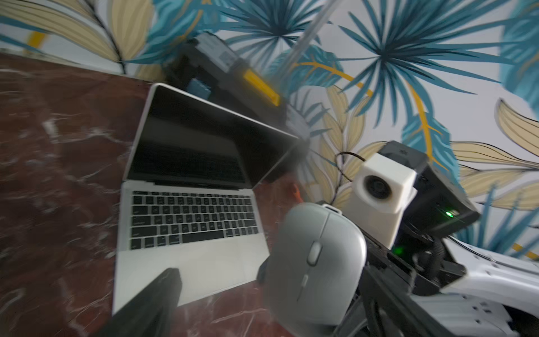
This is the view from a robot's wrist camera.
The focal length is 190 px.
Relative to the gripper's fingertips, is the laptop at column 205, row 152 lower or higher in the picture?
In the picture, the laptop at column 205, row 152 appears higher than the gripper's fingertips.

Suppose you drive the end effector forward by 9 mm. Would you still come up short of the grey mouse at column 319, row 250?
Yes.

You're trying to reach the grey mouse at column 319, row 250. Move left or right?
Easy: right.

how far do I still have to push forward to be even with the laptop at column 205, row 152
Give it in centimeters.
I'd say 28.0 cm.

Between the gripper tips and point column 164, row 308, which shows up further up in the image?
In the image, the gripper tips appear further up.

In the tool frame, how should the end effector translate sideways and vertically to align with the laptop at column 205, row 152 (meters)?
Shift 0.126 m to the left and 0.055 m down.

